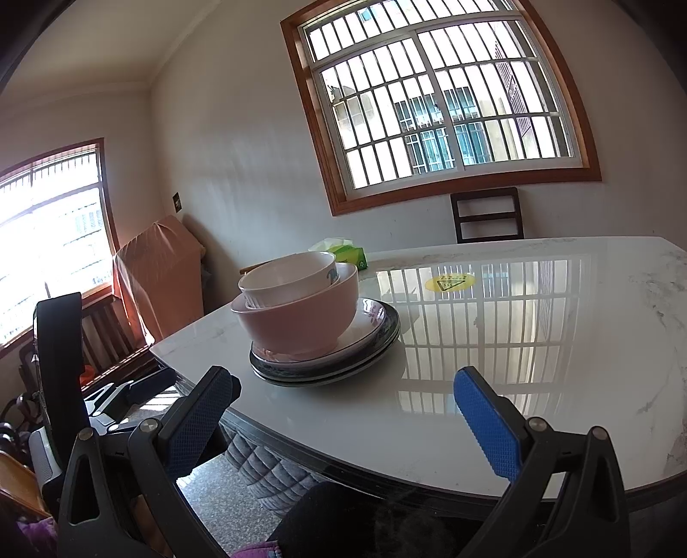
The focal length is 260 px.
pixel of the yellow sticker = (x=450, y=281)
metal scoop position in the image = metal scoop not found
